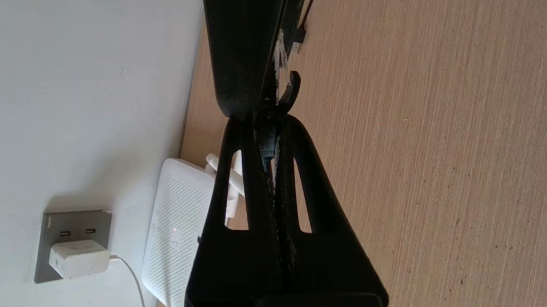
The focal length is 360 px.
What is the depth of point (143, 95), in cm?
50.6
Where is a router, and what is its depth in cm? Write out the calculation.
Location: (174, 233)
Endpoints: (161, 302), (190, 163)
Apparent span = √((190 - 161)² + (302 - 163)²) = 142 px
True span ≈ 20.4 cm
Depth = focal length × true span / apparent span = 360 × 20.4 / 142 = 51.7 cm
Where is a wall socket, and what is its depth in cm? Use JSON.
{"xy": [45, 244], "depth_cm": 43.4}
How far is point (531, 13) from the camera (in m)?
0.278
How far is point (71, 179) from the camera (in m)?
0.453
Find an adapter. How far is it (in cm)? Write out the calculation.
Location: (77, 257)
Endpoints: (77, 240), (81, 276)
Apparent span = √((81 - 77)² + (276 - 240)²) = 36 px
True span ≈ 4.4 cm
Depth = focal length × true span / apparent span = 360 × 4.4 / 36 = 44.0 cm
